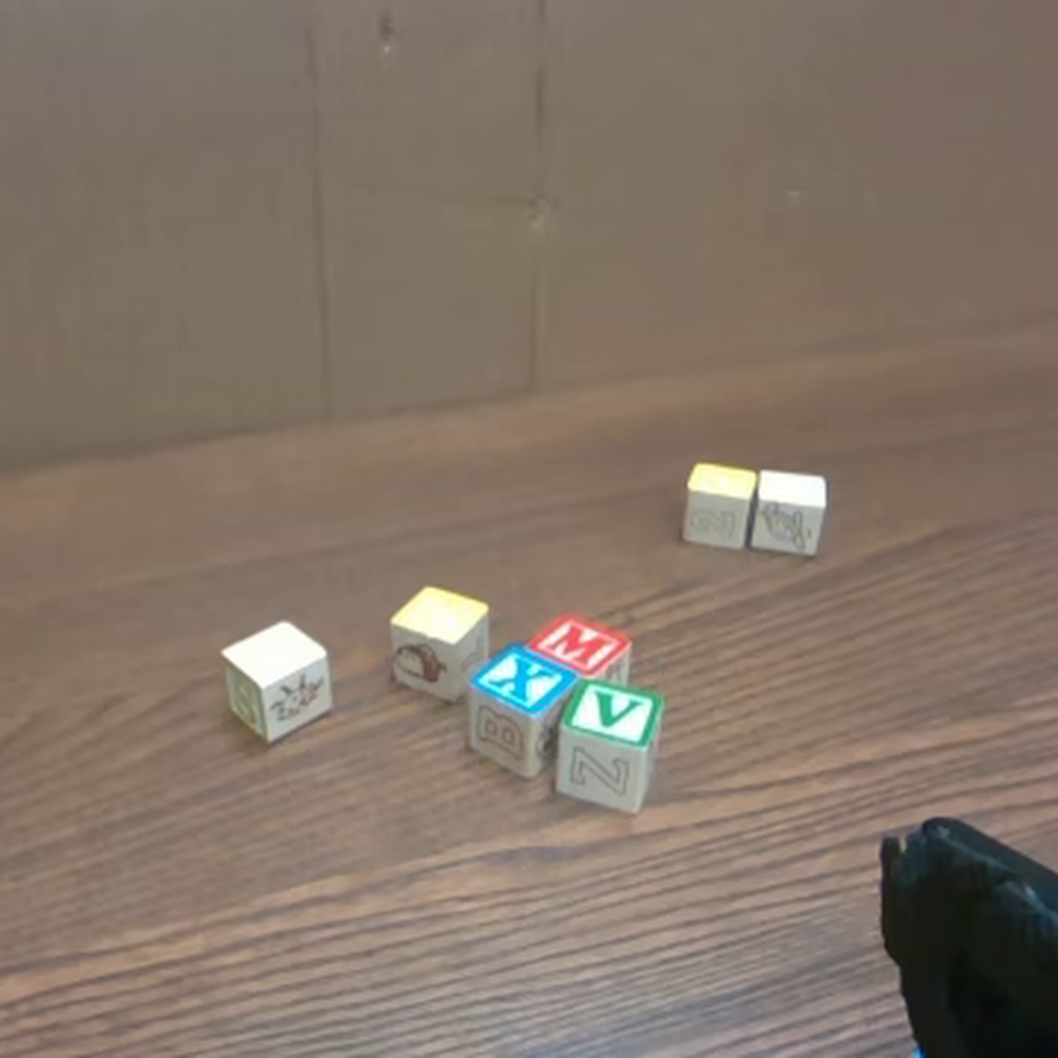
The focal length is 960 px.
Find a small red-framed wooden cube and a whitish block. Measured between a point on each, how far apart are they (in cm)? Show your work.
Small red-framed wooden cube: at (577, 645), depth ≈ 36.4 cm
Whitish block: at (277, 659), depth ≈ 36.2 cm
Gap in the image plane ≈ 11.4 cm
Depth gap = 36.4 − 36.2 = 0.2 cm
Total distance = √(gap in the image plane² + depth gap²) = √(11.4² + 0.2²) = 11.4 cm
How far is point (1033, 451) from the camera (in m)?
0.559
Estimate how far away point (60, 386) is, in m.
0.594
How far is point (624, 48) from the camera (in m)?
0.594
